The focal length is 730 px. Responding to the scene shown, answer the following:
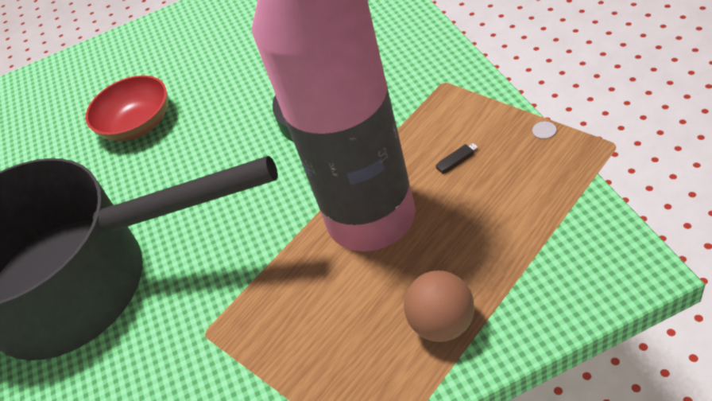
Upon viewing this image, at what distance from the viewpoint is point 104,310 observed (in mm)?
671

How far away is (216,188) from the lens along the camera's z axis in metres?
0.613

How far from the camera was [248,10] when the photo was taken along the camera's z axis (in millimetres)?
979

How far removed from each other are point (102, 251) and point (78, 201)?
0.419 feet

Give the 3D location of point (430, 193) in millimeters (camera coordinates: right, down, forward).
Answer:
(72, -7, 708)

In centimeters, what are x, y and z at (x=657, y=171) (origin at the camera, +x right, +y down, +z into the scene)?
(60.5, -5.8, 146.7)

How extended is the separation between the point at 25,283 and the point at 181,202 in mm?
231

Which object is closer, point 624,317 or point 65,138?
point 624,317

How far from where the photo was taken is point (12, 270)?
2.467ft

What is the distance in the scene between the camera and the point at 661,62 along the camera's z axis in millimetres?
1661

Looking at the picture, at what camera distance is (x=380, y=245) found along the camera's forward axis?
0.674 m

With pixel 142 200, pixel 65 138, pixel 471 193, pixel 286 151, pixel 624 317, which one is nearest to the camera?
pixel 624 317

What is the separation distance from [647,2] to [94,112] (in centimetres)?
144.2

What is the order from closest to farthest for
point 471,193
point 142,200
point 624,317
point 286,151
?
point 624,317, point 142,200, point 471,193, point 286,151

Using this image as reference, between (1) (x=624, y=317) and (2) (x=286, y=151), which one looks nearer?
(1) (x=624, y=317)

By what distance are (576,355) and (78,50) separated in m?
0.771

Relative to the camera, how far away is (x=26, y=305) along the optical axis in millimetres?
613

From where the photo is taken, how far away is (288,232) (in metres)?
0.714

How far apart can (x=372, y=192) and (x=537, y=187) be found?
17.0 centimetres

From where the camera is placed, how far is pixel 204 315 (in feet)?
2.199

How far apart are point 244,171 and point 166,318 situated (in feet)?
0.565

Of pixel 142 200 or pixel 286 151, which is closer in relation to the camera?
pixel 142 200

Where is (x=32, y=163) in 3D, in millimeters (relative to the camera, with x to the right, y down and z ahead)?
(-315, -36, 714)
